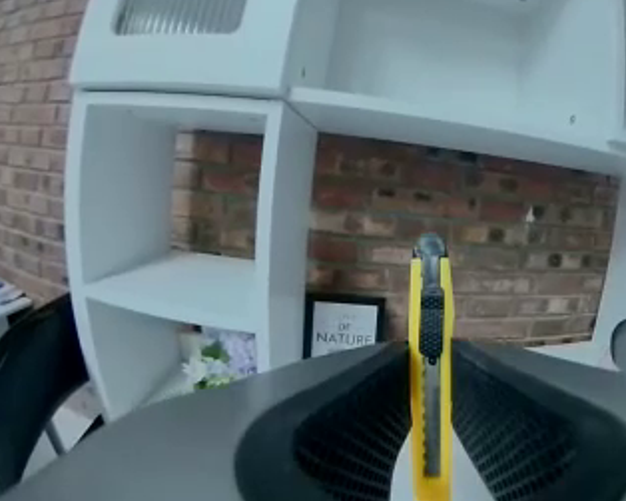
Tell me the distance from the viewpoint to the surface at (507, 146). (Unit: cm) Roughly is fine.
36 cm.
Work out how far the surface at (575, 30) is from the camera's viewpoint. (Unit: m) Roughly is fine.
About 0.25 m from the camera.
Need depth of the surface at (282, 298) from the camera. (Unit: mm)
The depth is 420 mm.
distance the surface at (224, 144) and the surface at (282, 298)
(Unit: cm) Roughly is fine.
~38 cm
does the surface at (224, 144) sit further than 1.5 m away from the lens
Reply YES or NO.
NO
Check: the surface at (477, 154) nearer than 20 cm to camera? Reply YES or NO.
NO
